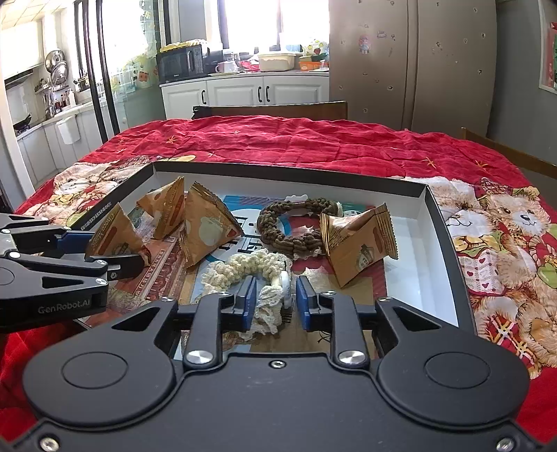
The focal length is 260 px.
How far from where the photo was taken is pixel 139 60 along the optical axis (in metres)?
1.621

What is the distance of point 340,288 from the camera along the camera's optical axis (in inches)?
6.77

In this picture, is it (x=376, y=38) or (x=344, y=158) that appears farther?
(x=376, y=38)

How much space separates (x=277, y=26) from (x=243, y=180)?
2.073 meters

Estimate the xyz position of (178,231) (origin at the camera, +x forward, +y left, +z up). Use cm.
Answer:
(23.3, 9.3, -1.2)

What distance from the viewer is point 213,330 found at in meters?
0.067

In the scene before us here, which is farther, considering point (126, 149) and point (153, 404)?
point (126, 149)

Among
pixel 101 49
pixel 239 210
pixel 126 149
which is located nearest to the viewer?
pixel 239 210

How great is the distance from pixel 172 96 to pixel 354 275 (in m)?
2.133

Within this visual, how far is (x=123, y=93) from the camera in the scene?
1602 millimetres

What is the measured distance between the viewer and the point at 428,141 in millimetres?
429

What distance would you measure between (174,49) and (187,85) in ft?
1.112

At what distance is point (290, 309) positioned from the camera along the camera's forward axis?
0.144 meters

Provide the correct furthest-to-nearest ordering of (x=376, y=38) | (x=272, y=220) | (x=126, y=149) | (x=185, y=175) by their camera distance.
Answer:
(x=376, y=38) → (x=126, y=149) → (x=185, y=175) → (x=272, y=220)

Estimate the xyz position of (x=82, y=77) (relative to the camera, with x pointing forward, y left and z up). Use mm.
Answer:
(2346, 2611, 1902)

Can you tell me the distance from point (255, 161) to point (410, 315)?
12.73 inches

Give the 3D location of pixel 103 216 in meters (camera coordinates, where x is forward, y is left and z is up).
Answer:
(0.231, 0.183, 0.003)

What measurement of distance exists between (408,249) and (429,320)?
0.145m

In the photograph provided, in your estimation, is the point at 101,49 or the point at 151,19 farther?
the point at 151,19

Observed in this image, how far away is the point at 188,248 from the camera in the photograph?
193 millimetres

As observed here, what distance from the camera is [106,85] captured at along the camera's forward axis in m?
1.356

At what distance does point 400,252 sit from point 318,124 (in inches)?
13.70

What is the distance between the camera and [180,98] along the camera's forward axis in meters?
1.804
